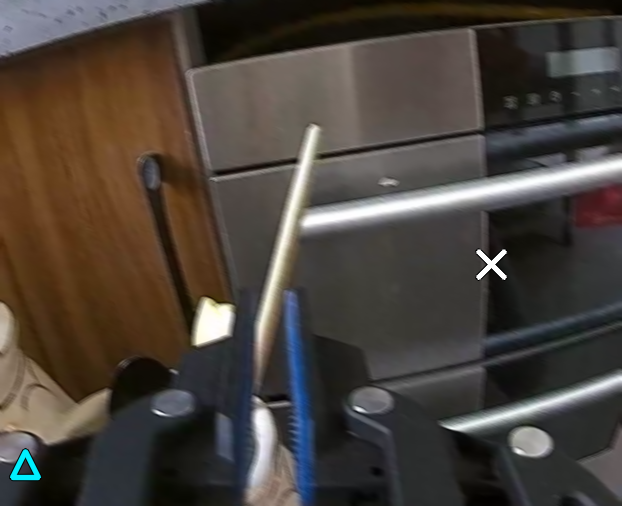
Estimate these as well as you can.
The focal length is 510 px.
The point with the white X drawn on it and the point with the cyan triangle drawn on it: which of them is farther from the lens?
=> The point with the white X drawn on it.
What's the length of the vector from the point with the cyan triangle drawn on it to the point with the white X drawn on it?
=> 39cm.
